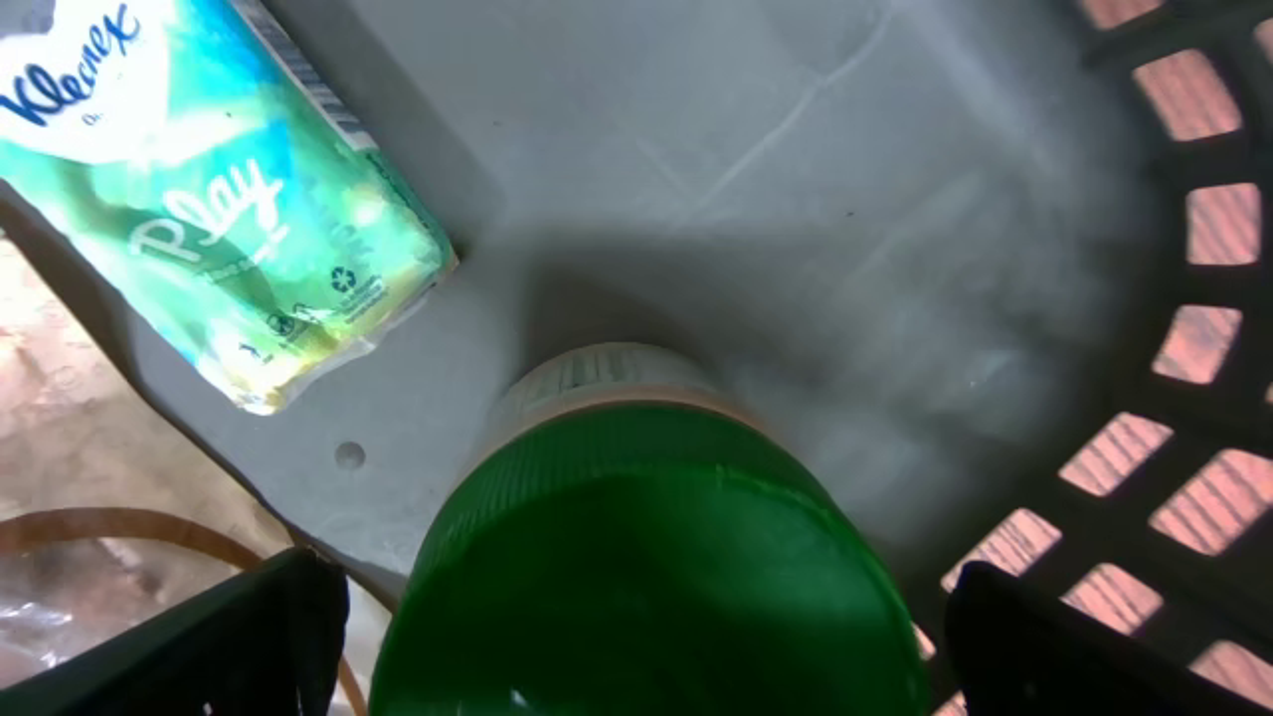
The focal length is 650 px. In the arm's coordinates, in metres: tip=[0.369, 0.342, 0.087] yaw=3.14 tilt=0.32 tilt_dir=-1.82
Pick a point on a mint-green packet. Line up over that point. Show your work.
Mint-green packet: at (187, 152)
Where the gripper would land: (633, 588)
Offset right in the picture ~ -0.077 m
Offset up in the picture ~ 0.067 m
Picture right, in the arm's axes = (cos(yaw), sin(yaw)) = (cos(3.14), sin(3.14)) = (-1.000, 0.002)
Picture up, in the arm's axes = (-sin(yaw), cos(yaw)) = (-0.002, -1.000)
Move = offset right * picture right + offset up * picture up = -0.077 * (-1.000, 0.002) + 0.067 * (-0.002, -1.000) = (0.077, -0.067) m
Goal = tip + move = (0.369, 0.342) + (0.077, -0.067) = (0.446, 0.275) m
Distance to move = sqrt(0.077**2 + (-0.067)**2) = 0.102 m
Lined up before moving (within 0.02 m)? 0.102 >= 0.02, so no
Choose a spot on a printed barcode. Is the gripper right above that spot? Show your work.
Printed barcode: at (271, 32)
Where the gripper would land: (633, 588)
Offset right in the picture ~ -0.067 m
Offset up in the picture ~ 0.091 m
Picture right, in the arm's axes = (cos(yaw), sin(yaw)) = (cos(3.14), sin(3.14)) = (-1.000, 0.002)
Picture up, in the arm's axes = (-sin(yaw), cos(yaw)) = (-0.002, -1.000)
Move = offset right * picture right + offset up * picture up = -0.067 * (-1.000, 0.002) + 0.091 * (-0.002, -1.000) = (0.067, -0.091) m
Goal = tip + move = (0.369, 0.342) + (0.067, -0.091) = (0.436, 0.251) m
Distance to move = sqrt(0.067**2 + (-0.091)**2) = 0.113 m
Lined up (within 0.02 m)? 0.113 >= 0.02, so no
